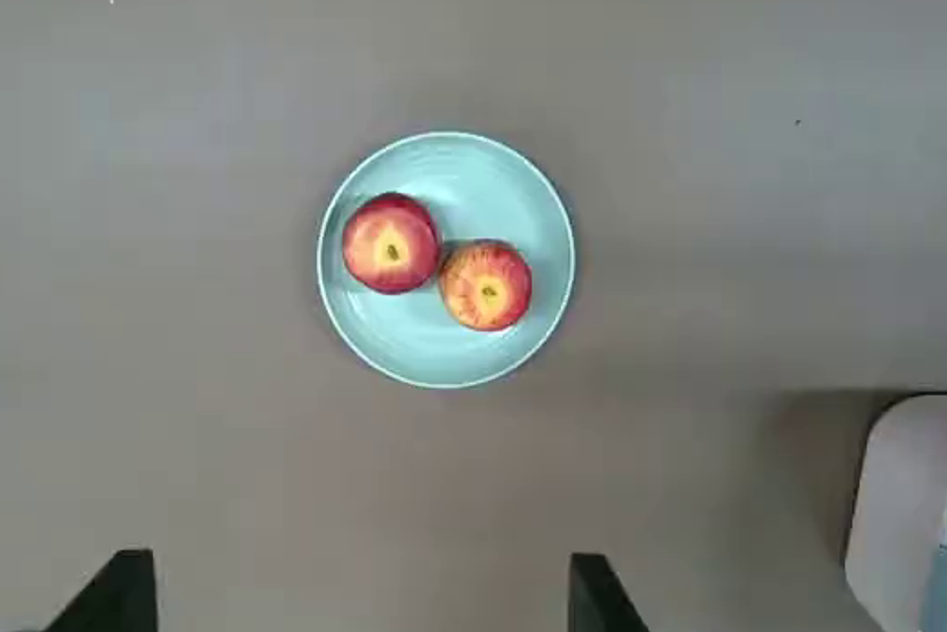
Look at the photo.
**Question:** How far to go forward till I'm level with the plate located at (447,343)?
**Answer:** about 16.8 in

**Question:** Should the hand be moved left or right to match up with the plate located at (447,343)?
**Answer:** right

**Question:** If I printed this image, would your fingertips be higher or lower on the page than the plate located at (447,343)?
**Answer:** lower

